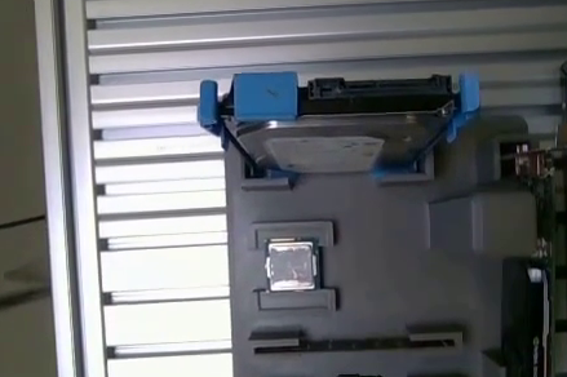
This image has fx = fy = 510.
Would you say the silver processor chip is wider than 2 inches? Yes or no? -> No
